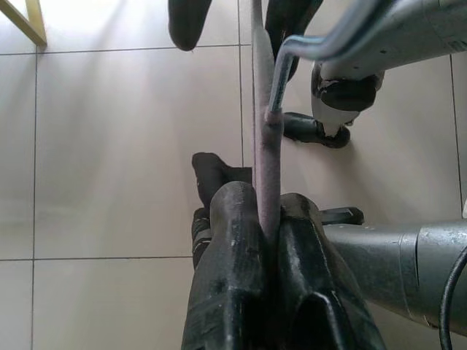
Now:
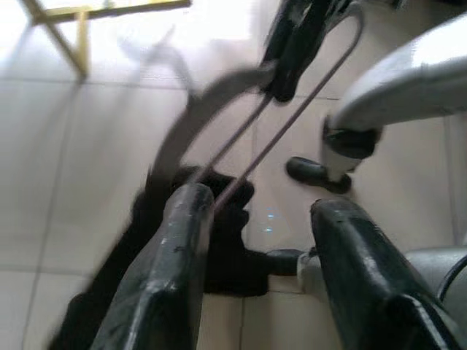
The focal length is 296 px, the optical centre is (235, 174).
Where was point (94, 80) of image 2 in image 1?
[56, 48]
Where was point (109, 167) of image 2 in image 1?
[87, 144]
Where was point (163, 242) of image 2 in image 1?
on the gripper
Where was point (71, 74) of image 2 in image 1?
[28, 44]
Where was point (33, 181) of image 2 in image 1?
[10, 166]
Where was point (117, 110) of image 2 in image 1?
[86, 80]
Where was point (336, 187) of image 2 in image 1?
[332, 141]
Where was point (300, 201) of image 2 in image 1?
[296, 160]
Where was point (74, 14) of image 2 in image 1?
out of view
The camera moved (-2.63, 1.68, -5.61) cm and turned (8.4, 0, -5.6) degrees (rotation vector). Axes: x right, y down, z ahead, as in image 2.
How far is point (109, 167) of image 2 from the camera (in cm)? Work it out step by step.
Match in image 1: (87, 144)
Lens distortion: small
With the camera's turn undone = (87, 144) rotated by (-8.4, 0, 5.6) degrees = (90, 173)
Disparity in x = 90 - 109 = -19 px
Pixels from centre = 90 - 235 = -145 px
Depth = (focal length * move right - pixels from centre * move ahead) / disparity = (296 * (-2.63) - (-145) * (-5.61)) / (-19) = (-778.48 - 813.45) / (-19) = -1591.93 / (-19) = 83.8 cm
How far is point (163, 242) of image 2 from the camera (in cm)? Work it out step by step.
Match in image 1: it moves with the camera, so can't triangulate
Depth by eye: about 6.7 cm
